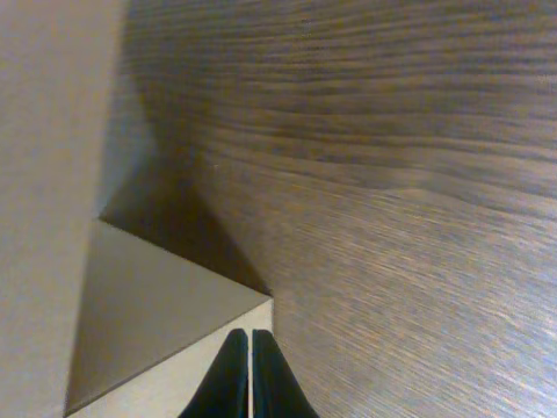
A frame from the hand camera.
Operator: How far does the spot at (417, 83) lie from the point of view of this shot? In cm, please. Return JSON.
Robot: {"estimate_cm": 11.6}
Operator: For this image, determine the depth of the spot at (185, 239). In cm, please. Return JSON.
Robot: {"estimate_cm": 22.2}
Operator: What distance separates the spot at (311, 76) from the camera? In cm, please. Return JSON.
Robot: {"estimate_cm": 13.9}
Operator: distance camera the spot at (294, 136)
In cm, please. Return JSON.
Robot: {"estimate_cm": 15.1}
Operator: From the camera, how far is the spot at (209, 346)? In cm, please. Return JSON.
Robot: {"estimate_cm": 14.0}
